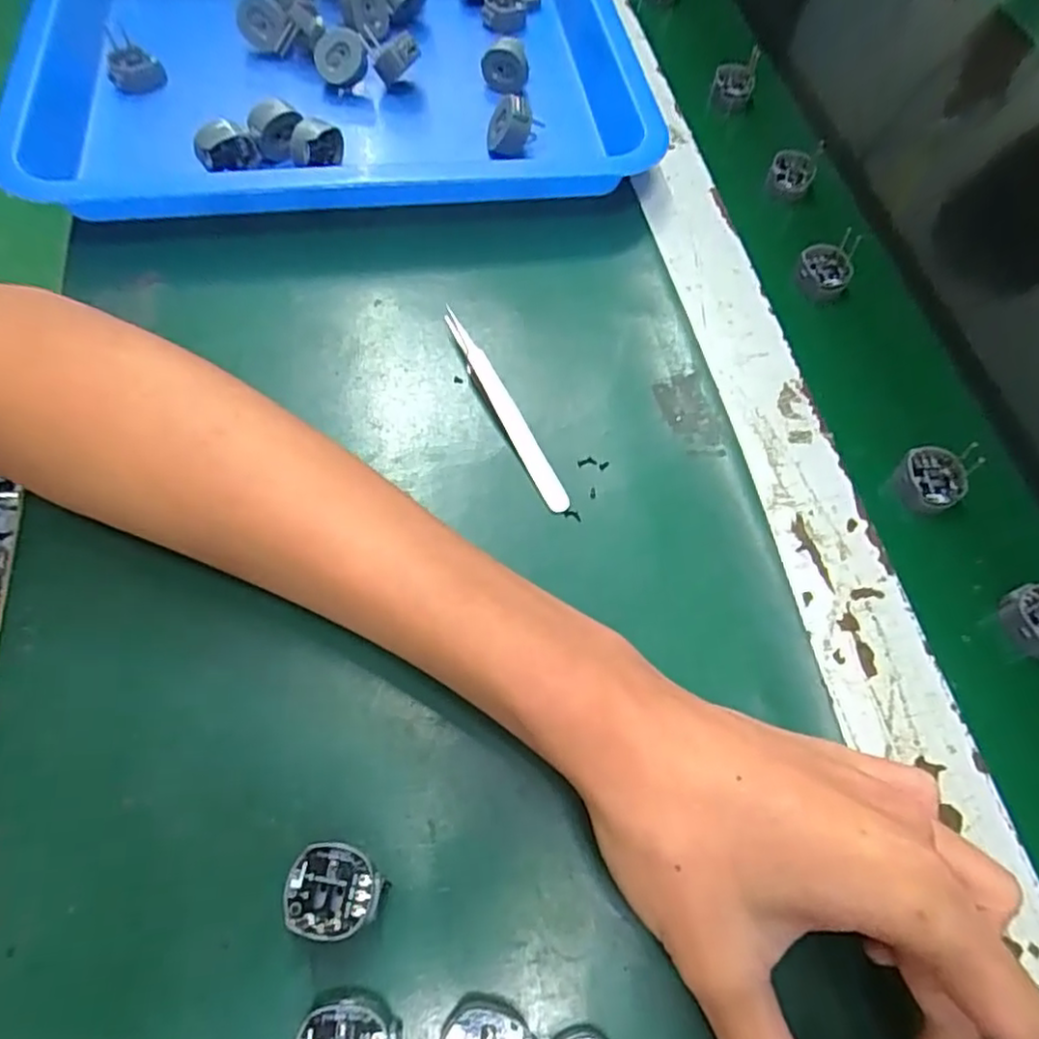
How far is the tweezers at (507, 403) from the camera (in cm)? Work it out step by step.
Opposite edges: (447, 309), (565, 514)
Physical size parallel to the image plane ~ 10.4 cm
Size in the image = sqrt((565 - 447)**2 + (514 - 309)**2) = 237 px
Focal length ~ 670 px
Distance from the camera = focal length * physical size / size in the image = 670 * 10.4 / 237 = 29.4 cm
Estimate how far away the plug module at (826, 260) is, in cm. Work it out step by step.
Opposite edges: (850, 227), (813, 298)
Physical size parallel to the image plane ~ 4.4 cm
Size in the image = sqrt((850 - 813)**2 + (298 - 227)**2) = 80 px
Distance from the camera = focal length * physical size / size in the image = 670 * 4.4 / 80 = 36.9 cm
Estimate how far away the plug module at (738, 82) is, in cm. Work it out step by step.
Opposite edges: (755, 45), (743, 109)
Physical size parallel to the image plane ~ 4.2 cm
Size in the image = sqrt((755 - 743)**2 + (109 - 45)**2) = 65 px
Distance from the camera = focal length * physical size / size in the image = 670 * 4.2 / 65 = 43.3 cm
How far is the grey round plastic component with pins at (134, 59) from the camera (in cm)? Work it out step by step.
Opposite edges: (105, 30), (166, 83)
Physical size parallel to the image plane ~ 4.6 cm
Size in the image = sqrt((166 - 105)**2 + (83 - 30)**2) = 81 px
Distance from the camera = focal length * physical size / size in the image = 670 * 4.6 / 81 = 38.0 cm
